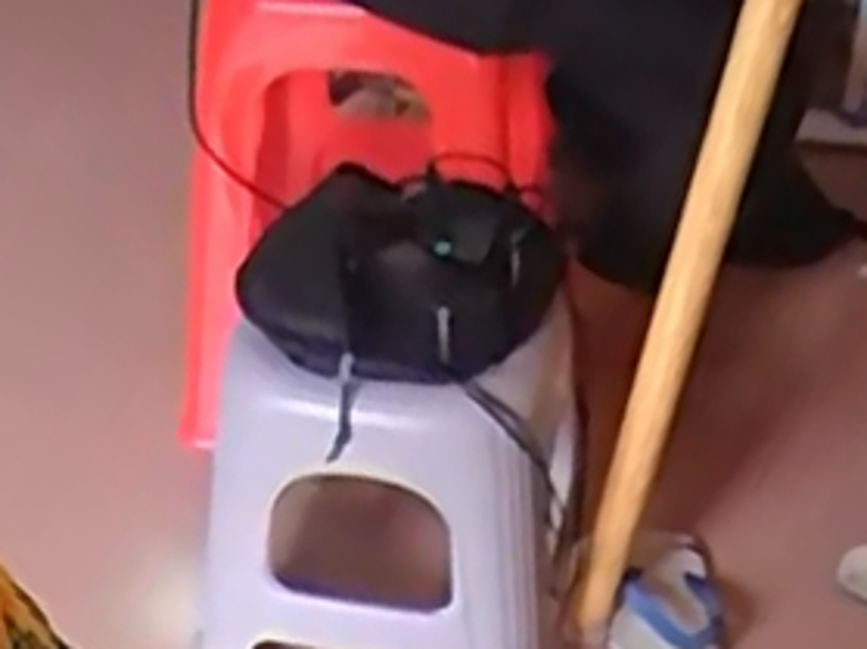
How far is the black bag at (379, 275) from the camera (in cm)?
139.1
